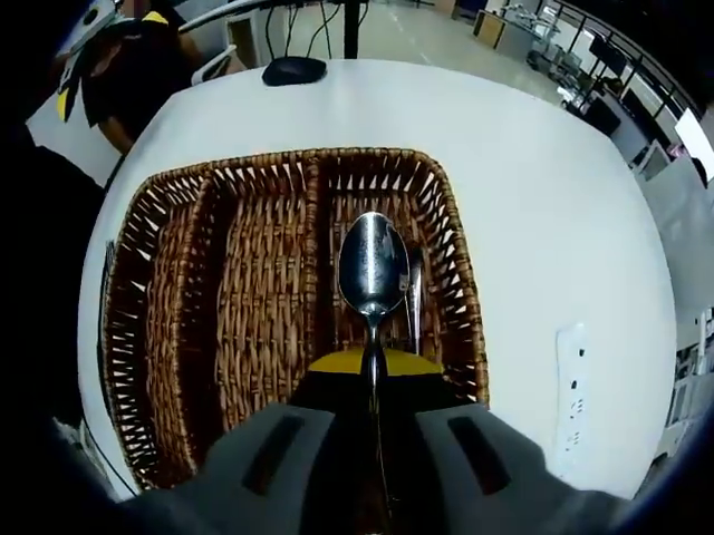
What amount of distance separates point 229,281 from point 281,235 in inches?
2.08

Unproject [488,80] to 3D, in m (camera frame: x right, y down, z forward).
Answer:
(0.226, -0.319, 0.321)

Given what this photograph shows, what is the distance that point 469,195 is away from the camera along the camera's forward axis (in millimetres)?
202

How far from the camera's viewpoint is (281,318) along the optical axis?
142 millimetres

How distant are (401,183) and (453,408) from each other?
15.2cm

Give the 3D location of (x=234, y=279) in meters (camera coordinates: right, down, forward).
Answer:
(-0.097, 0.022, 0.150)

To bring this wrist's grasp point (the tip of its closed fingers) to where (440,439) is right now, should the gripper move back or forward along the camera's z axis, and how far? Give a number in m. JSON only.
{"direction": "back", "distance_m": 0.082}

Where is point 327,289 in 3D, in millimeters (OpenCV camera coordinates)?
(-25, 25, 141)

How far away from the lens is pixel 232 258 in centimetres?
15.6

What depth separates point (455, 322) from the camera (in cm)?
12.8

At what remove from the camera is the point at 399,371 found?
87 millimetres

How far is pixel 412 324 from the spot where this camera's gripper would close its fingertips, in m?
0.025

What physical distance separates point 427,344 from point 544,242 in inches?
6.33

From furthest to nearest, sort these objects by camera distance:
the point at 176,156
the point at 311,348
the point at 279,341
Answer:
the point at 176,156, the point at 279,341, the point at 311,348

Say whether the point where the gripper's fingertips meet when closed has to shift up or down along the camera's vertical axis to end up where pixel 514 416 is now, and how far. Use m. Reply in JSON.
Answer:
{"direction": "down", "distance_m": 0.079}

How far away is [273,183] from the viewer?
6.40 inches

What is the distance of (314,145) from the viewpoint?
0.215 m

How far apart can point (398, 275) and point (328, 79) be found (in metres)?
0.303

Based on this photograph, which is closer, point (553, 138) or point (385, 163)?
point (385, 163)

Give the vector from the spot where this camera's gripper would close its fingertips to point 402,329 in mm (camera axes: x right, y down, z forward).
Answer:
(10, -3, 19)

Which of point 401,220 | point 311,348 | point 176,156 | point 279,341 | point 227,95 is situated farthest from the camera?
point 227,95

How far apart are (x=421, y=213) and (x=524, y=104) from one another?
1.229 feet

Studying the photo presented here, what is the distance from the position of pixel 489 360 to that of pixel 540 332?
0.198ft

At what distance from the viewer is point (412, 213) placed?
17.7cm

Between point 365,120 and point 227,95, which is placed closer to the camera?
point 365,120

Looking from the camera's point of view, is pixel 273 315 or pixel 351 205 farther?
pixel 351 205

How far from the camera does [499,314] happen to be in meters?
0.159
